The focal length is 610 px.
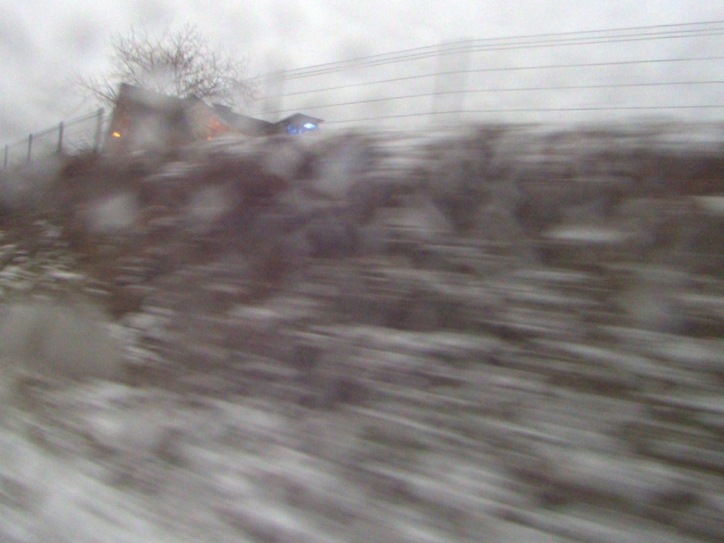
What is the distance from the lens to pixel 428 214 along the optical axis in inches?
184

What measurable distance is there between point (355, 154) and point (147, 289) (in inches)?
83.9

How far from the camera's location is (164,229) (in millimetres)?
5755

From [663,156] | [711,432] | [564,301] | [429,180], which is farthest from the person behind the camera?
[429,180]

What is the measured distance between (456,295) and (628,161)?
1544 millimetres

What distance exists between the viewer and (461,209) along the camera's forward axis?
4.55 m

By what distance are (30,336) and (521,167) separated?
4338 millimetres

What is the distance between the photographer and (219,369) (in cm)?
399

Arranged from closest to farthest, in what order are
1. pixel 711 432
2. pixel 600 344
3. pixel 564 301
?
1. pixel 711 432
2. pixel 600 344
3. pixel 564 301

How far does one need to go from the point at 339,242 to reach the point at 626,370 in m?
2.19

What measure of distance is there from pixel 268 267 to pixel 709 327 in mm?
2858

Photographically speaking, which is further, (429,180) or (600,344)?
(429,180)

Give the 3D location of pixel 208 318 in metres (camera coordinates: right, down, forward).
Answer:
(-1.16, 0.34, 4.47)

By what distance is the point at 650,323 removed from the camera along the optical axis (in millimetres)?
3530

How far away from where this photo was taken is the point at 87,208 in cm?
719

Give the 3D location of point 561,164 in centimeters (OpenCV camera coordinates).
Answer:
(137, -72, 453)

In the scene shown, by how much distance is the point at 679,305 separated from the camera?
3521 mm

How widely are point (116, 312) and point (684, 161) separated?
14.3ft

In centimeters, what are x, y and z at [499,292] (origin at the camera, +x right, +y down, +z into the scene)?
(83, 13, 389)

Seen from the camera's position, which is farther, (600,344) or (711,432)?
(600,344)

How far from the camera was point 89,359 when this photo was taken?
4.49m

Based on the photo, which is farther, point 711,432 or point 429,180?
point 429,180

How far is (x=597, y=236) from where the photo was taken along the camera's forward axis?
13.1ft
